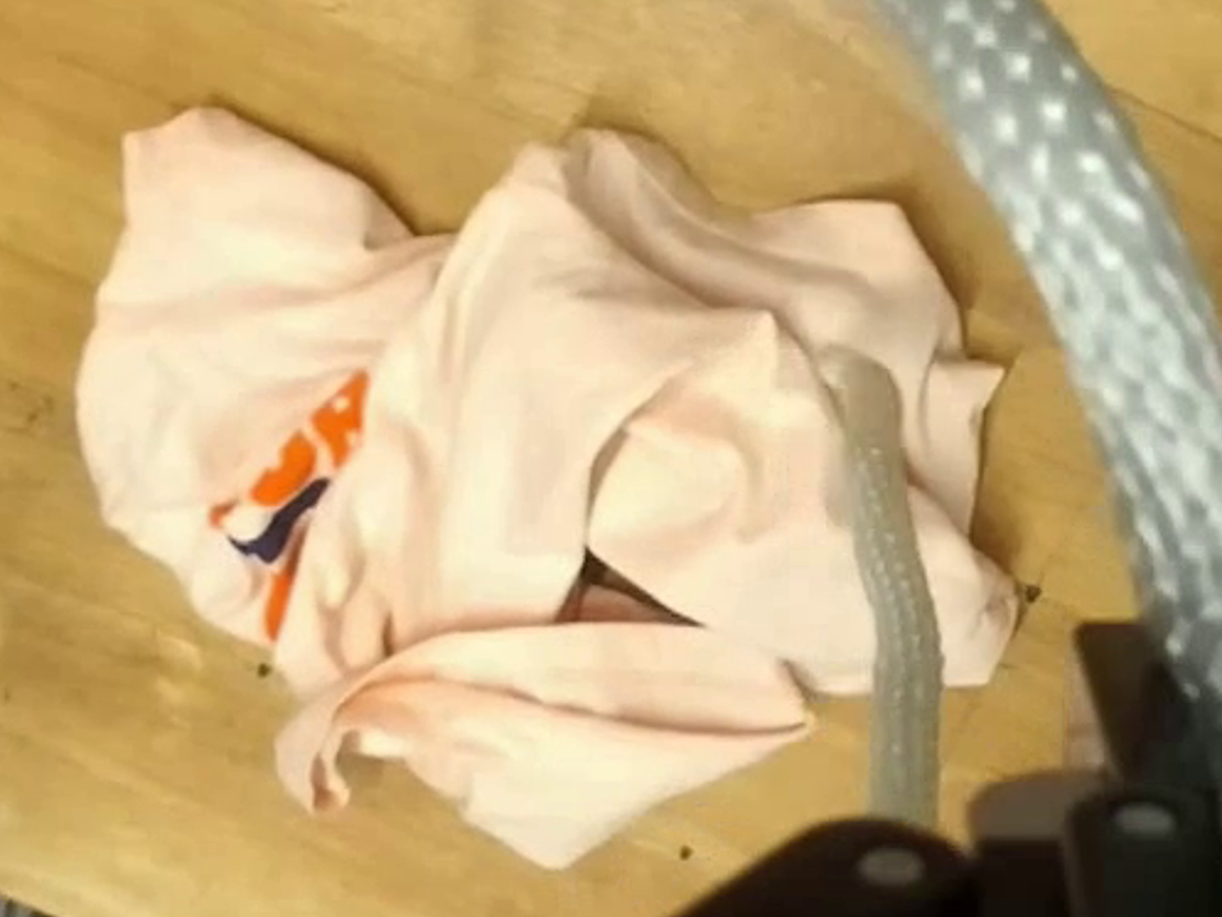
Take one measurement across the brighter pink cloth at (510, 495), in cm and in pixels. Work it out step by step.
Actual size ≈ 27.1 cm
Edges: (92, 472), (966, 521)
Apparent size = √((966 − 92)² + (521 − 472)²) = 875 px
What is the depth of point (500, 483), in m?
0.519
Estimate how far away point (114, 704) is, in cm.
64.1
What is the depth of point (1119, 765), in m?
0.140
